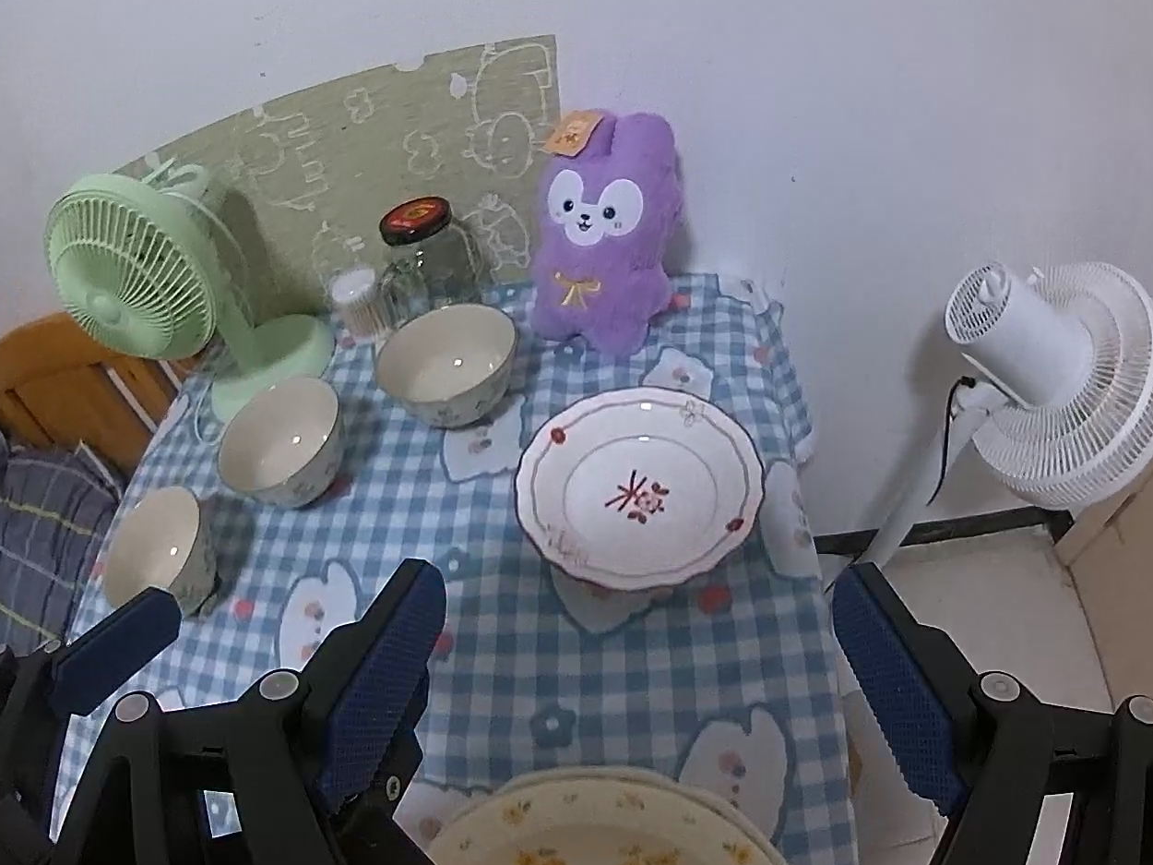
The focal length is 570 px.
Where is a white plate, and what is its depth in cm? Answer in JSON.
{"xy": [644, 485], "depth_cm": 42.7}
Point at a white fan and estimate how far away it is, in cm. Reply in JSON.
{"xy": [1069, 405], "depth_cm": 46.2}
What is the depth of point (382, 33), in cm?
39.7
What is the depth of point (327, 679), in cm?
7.2
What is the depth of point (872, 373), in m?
0.74
